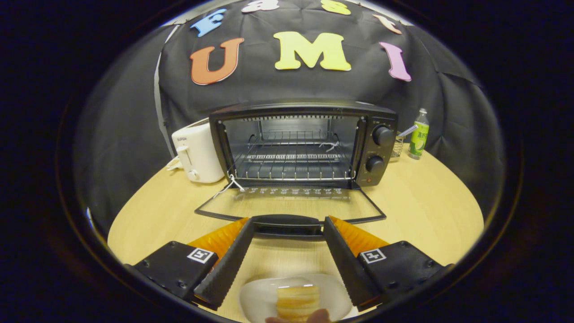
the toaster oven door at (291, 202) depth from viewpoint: 0.277 meters.
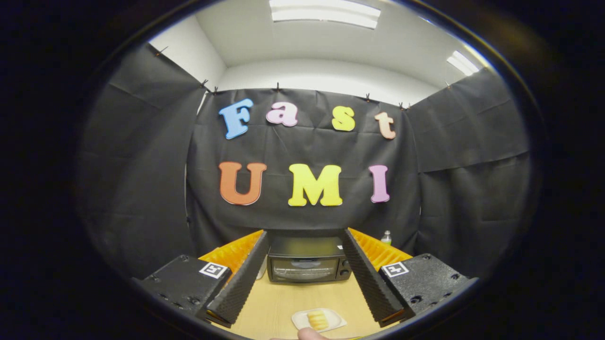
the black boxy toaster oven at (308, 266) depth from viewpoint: 0.457 meters.
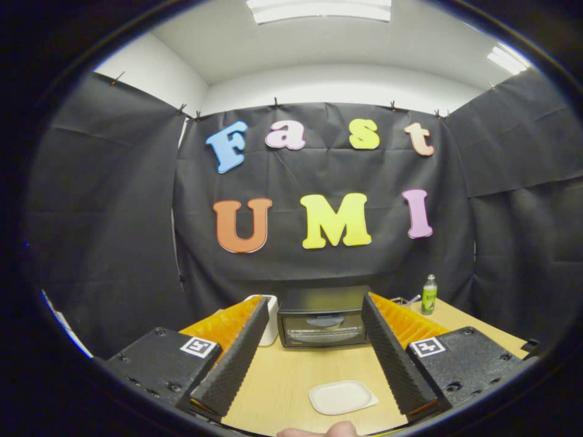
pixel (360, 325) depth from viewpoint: 0.477 meters.
